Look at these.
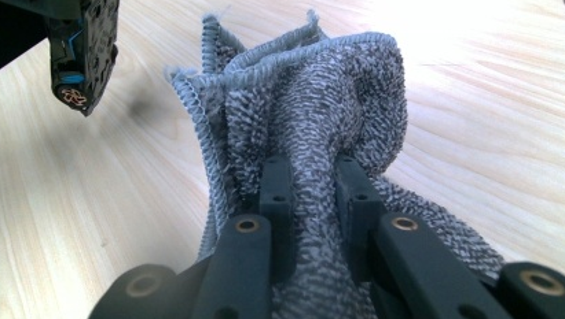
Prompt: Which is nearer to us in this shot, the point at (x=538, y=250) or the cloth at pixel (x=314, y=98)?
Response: The cloth at pixel (x=314, y=98) is nearer.

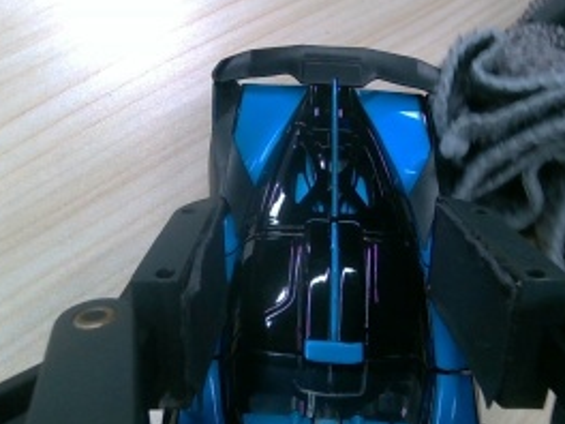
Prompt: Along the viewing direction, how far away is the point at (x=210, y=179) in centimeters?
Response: 11.0cm, roughly.

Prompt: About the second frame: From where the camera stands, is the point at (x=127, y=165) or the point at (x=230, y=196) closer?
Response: That would be the point at (x=230, y=196).

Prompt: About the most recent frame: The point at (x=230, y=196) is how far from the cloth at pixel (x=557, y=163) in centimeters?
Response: My estimate is 8.6cm.

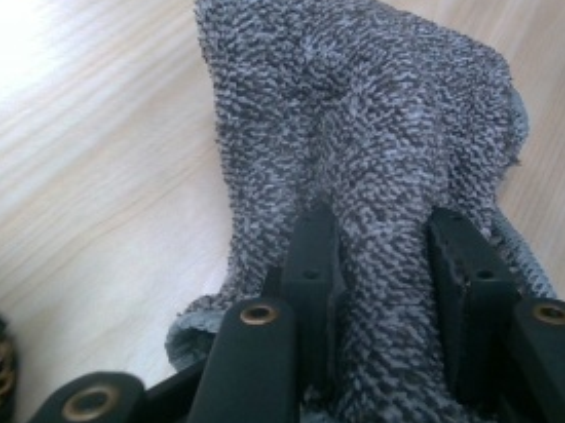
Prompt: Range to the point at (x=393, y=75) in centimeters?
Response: 9.7cm, roughly.

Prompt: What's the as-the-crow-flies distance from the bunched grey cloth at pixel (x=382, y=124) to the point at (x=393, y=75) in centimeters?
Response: Around 1.3cm.

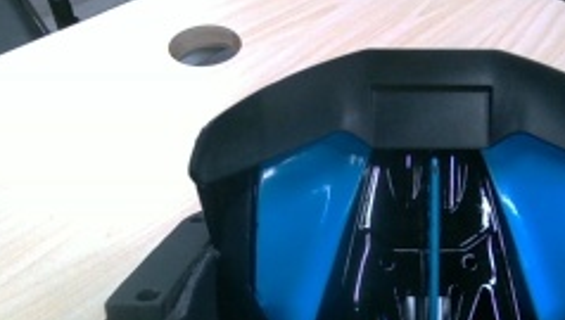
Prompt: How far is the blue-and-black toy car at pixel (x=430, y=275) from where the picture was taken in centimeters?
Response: Maybe 6.6cm.

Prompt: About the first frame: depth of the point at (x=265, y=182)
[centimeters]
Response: 8.0cm from the camera.

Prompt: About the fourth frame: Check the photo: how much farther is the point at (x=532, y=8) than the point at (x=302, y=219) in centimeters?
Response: My estimate is 33.4cm.

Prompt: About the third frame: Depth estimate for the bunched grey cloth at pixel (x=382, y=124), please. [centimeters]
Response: I'd say 9.2cm.

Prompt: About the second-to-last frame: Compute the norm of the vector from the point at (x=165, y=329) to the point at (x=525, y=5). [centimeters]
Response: It comes to 22.8cm.

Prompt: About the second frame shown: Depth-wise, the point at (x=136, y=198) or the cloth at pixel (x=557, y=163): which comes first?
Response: The cloth at pixel (x=557, y=163), it seems.

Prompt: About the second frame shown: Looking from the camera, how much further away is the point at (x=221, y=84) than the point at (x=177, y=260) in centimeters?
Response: Estimated 4.3cm.

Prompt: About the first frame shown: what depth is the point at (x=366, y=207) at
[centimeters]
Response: Estimated at 7.3cm.

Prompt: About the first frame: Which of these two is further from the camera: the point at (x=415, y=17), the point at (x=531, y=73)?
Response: Farther: the point at (x=415, y=17)

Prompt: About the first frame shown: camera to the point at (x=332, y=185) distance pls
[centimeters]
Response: 9.0cm, roughly.

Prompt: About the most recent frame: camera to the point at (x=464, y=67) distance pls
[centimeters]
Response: About 6.5cm from the camera.

